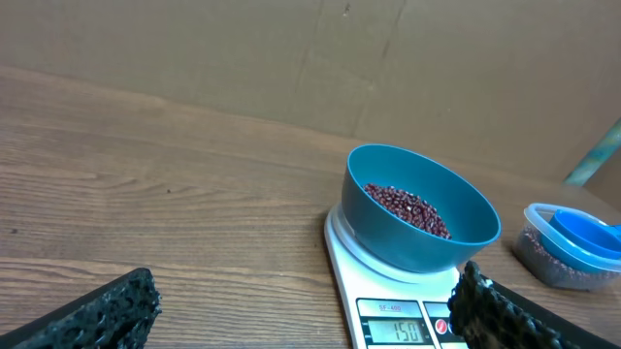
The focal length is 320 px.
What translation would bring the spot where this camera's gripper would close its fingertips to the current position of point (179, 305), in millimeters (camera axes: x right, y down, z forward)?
(-106, 72, 159)

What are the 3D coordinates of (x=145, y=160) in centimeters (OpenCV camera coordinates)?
(-21.1, -1.9, 39.7)

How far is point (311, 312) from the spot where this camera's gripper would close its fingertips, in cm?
21.2

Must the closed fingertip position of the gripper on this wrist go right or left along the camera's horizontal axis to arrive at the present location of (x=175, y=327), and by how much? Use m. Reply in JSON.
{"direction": "left", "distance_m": 0.104}

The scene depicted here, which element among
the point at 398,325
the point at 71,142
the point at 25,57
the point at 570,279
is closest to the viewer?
the point at 398,325

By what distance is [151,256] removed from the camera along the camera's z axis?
284 millimetres

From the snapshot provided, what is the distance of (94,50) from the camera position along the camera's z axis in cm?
50.8

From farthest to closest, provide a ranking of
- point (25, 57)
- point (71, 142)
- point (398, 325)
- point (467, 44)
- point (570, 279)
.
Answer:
point (467, 44)
point (25, 57)
point (570, 279)
point (71, 142)
point (398, 325)

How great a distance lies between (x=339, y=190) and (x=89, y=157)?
325 millimetres

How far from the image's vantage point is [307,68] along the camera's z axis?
1.927 ft

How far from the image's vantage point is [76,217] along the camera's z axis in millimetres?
293

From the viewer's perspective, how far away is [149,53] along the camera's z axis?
1.722 feet

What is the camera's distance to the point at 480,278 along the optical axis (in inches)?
3.45

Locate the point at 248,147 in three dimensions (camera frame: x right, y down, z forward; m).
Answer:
(-0.101, -0.044, 0.503)

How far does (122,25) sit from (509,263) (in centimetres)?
69.3

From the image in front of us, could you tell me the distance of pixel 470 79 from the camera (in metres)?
0.663

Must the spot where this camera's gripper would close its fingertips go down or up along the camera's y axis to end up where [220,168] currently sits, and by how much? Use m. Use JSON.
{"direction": "up", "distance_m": 0.043}

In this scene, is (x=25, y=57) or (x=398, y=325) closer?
(x=398, y=325)

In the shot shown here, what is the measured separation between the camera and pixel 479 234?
32.9 cm

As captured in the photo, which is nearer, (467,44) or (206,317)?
(206,317)

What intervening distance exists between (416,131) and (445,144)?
93mm

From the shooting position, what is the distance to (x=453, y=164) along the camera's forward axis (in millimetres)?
725

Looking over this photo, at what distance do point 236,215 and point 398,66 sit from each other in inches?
17.54

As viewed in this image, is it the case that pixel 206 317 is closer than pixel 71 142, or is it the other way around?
pixel 206 317

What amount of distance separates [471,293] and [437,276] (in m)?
0.259

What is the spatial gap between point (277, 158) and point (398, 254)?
0.268 meters

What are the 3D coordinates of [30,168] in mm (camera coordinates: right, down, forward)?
(-296, -7, 328)
